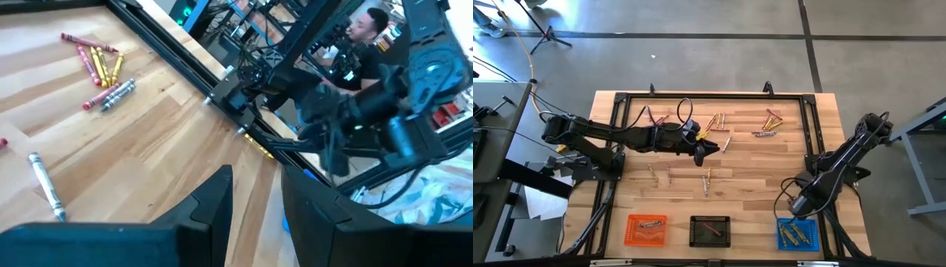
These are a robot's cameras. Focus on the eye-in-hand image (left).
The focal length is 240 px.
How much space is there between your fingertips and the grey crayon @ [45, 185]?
27.9 centimeters.
